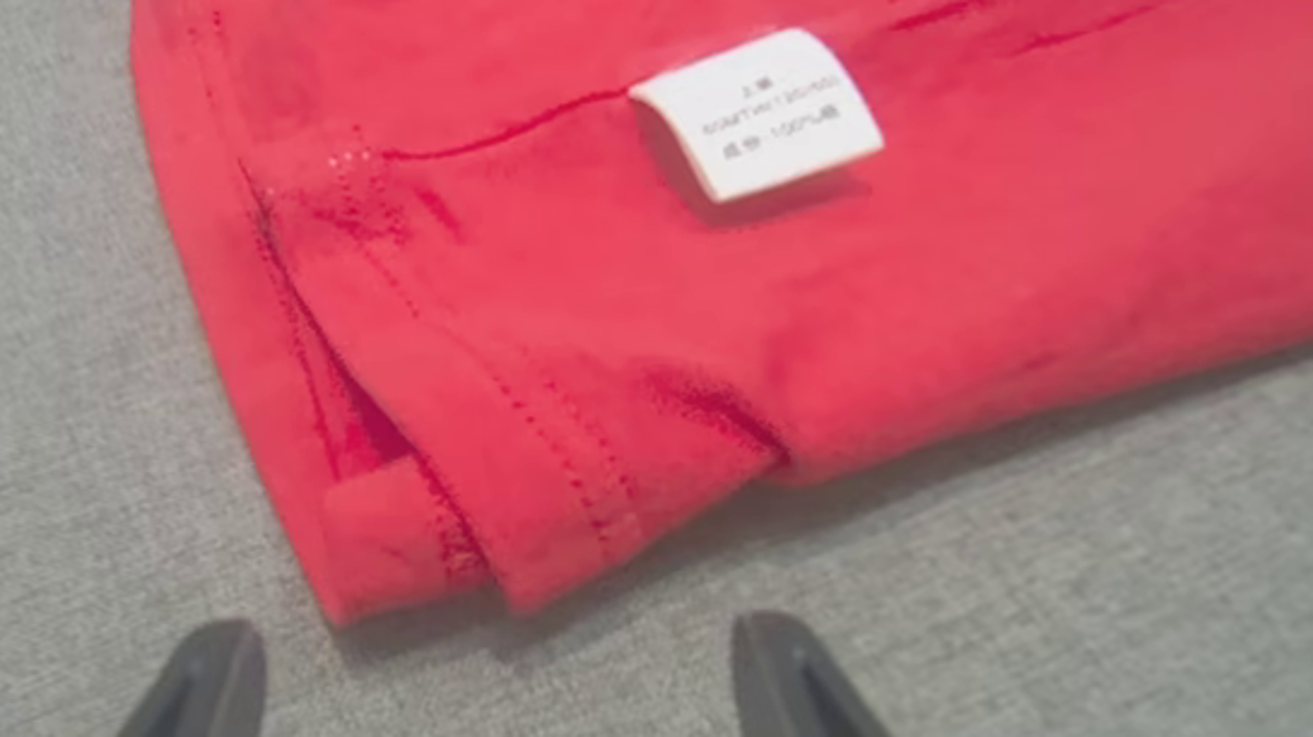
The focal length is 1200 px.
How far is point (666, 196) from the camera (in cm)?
17.4
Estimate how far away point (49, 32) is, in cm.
23.3
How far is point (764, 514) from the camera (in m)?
0.156
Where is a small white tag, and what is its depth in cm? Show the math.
Pixel: (762, 107)
Opposite edges: (683, 144), (851, 83)
Size in the image = √((851 - 683)² + (144 - 83)²) = 179 px
Real size ≈ 2.6 cm
Depth = focal length · real size / size in the image = 1200 · 2.6 / 179 = 17.4 cm
